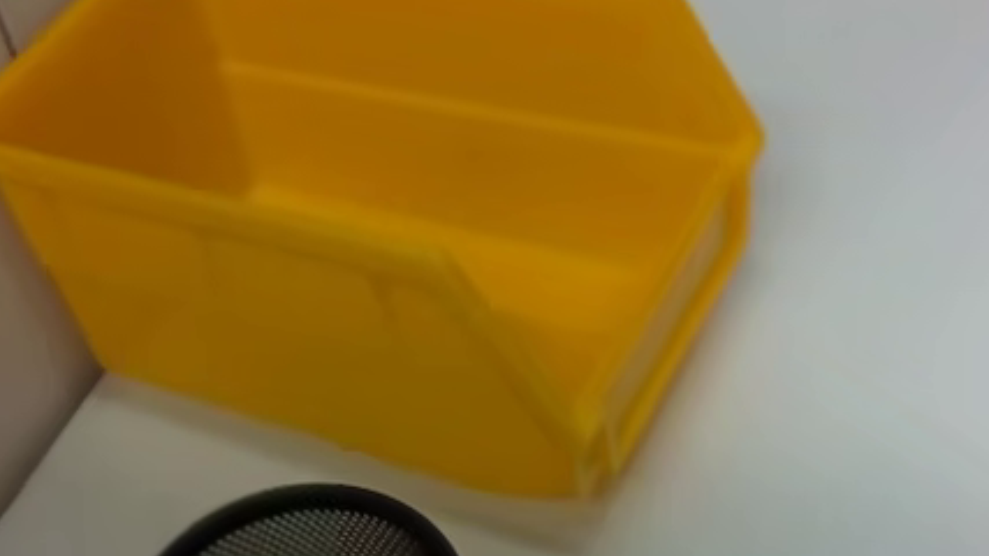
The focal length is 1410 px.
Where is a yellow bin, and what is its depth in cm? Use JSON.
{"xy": [387, 191], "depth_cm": 54.6}
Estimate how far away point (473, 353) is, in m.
0.392
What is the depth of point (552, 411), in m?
0.389
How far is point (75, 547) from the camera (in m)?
0.488
